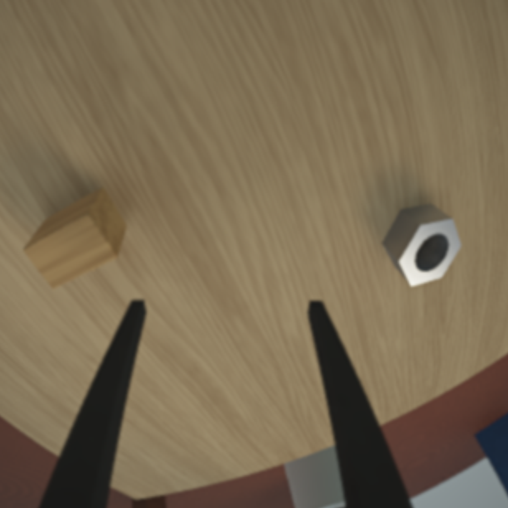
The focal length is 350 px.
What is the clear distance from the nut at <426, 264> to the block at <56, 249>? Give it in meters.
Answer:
0.11
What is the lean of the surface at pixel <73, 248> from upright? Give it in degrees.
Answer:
90
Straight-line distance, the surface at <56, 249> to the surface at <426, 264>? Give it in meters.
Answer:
0.16
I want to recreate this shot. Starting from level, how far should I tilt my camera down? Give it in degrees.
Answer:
57
